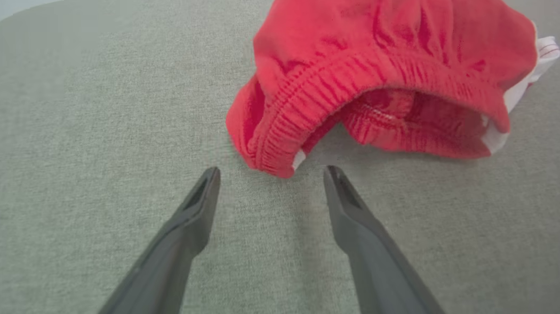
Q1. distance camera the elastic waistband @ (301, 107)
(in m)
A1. Close to 0.103 metres.

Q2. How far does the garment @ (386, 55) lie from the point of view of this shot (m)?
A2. Depth: 0.108 metres.

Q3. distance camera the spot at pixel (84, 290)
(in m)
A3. Approximately 0.116 metres.

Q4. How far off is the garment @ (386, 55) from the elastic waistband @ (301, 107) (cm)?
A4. Around 4.2 centimetres, point to point.

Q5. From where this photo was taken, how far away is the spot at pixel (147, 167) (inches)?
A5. The depth is 6.1 inches.

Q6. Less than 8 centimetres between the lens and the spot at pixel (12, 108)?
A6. no

